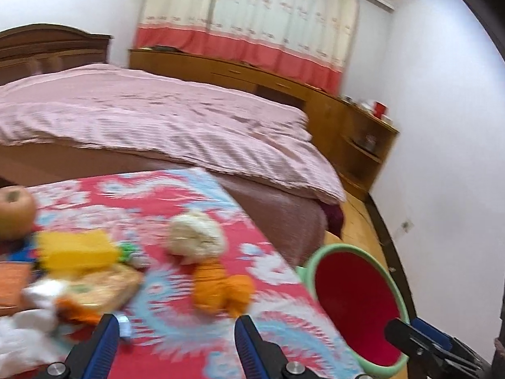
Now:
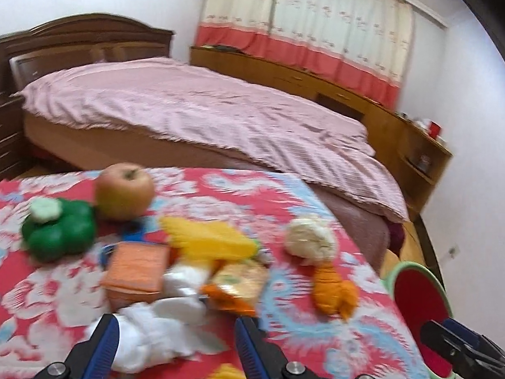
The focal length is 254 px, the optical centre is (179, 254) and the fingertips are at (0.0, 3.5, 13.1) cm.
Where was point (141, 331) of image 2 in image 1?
[0, 342]
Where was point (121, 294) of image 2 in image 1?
out of view
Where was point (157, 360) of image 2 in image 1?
[21, 367]
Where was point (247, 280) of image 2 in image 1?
[102, 287]
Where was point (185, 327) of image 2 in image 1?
[45, 336]
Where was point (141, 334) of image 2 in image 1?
[0, 344]
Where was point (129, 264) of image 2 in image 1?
out of view
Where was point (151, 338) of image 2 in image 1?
[8, 347]
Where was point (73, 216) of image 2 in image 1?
out of view
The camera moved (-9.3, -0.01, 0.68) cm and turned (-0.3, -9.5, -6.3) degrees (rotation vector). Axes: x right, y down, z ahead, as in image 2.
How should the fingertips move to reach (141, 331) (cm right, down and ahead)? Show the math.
Same point in image 1: (0, 342)
Lens distortion: too large to triangulate
Estimated depth ≈ 16.9 cm
Right of the camera ≈ -2.7 cm
Down from the camera ≈ 5.3 cm
From the fingertips = (right, down, depth) - fingertips = (-2.7, 5.3, 16.9) - (0.0, 3.5, 13.1) = (-2.7, 1.8, 3.8) cm
Between the fingers? no
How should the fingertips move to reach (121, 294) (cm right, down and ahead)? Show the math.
Same point in image 1: out of view, so can't triangulate
Estimated depth ≈ 19.1 cm
Right of the camera = (x - centre x) × depth / focal length = (121 - 179) × 19.1 / 254 = -4.4 cm
Down from the camera = (y - centre y) × depth / focal length = (294 - 254) × 19.1 / 254 = 3.0 cm
From the fingertips = (right, down, depth) - fingertips = (-4.4, 3.0, 19.1) - (0.0, 3.5, 13.1) = (-4.4, -0.5, 6.0) cm
Between the fingers? no
